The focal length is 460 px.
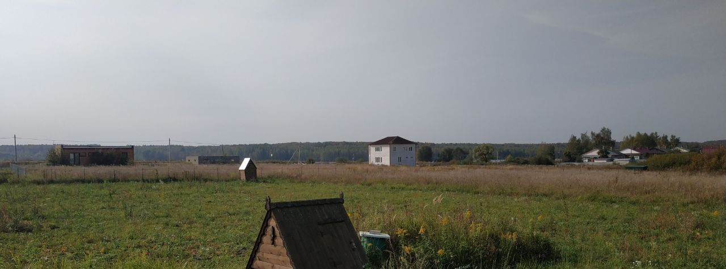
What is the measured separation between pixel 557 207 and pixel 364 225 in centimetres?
1060

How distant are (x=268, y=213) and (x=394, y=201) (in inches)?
551

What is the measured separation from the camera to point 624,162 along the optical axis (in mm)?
75500

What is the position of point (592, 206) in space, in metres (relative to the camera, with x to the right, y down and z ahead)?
(8.68, 2.73, 17.23)

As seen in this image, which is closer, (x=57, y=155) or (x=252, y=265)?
(x=252, y=265)

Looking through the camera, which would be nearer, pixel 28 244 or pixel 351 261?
pixel 351 261

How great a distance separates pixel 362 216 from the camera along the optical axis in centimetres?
1086

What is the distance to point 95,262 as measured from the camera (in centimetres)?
888

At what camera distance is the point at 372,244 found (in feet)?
26.5

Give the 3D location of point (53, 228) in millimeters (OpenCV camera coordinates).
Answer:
(-8803, 2666, 12961)

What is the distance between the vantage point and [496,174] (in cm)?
3159

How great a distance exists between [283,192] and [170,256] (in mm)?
14880

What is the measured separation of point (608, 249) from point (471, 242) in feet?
10.7

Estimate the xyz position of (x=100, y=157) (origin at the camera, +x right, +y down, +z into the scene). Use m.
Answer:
(-41.10, 3.60, 71.50)

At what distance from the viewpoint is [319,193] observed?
76.2 ft

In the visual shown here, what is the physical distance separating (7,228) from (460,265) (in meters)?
12.2

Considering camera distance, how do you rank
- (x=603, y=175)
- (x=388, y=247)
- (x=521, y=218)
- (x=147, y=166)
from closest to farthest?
(x=388, y=247) < (x=521, y=218) < (x=603, y=175) < (x=147, y=166)

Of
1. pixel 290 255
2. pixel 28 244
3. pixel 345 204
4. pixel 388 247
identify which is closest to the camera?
pixel 290 255

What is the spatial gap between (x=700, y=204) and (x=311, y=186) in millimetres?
19131

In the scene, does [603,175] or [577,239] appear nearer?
[577,239]

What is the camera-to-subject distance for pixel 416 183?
2727 centimetres

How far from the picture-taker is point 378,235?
7973mm

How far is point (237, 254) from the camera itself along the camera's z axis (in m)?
9.70
